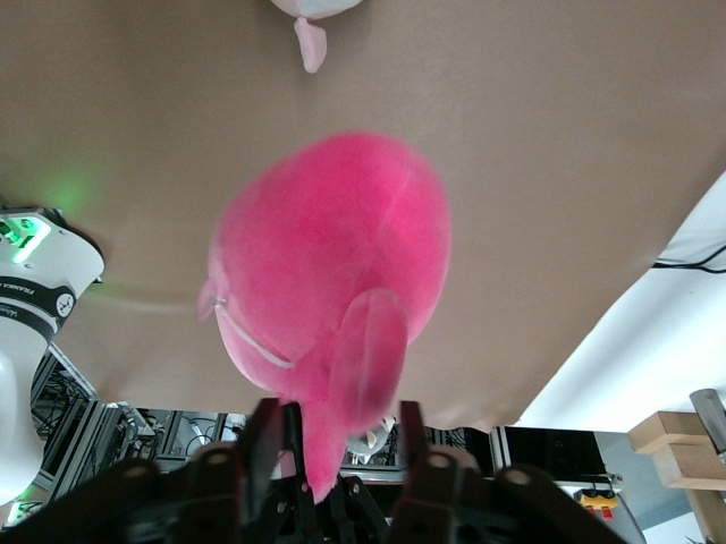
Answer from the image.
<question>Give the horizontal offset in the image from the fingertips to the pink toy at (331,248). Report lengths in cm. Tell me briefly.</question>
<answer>Close to 0.5 centimeters to the left.</answer>
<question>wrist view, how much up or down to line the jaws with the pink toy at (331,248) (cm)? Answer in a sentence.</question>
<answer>That's 7.2 centimeters up, gripper frame.</answer>
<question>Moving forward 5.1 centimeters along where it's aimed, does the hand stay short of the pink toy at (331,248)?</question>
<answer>no</answer>
